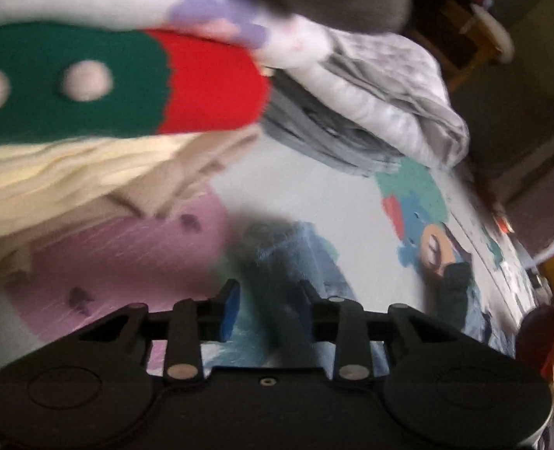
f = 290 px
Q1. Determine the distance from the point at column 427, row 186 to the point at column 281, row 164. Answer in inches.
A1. 13.7

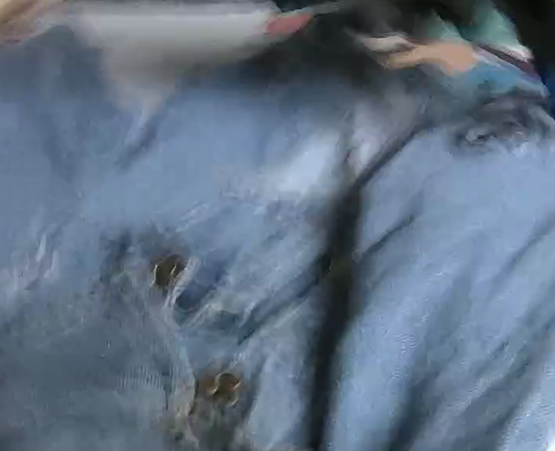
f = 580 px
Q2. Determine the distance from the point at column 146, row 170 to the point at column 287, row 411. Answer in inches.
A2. 6.3

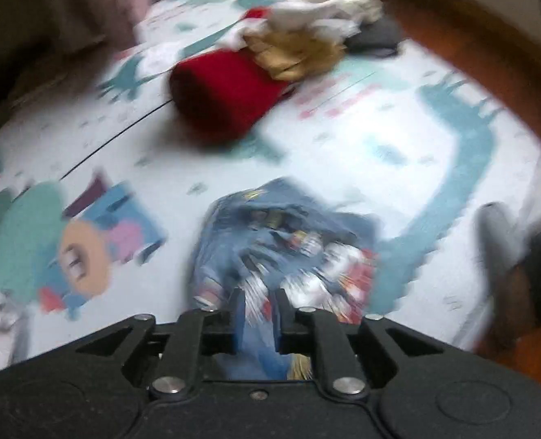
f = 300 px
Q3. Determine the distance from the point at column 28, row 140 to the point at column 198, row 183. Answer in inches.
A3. 22.0

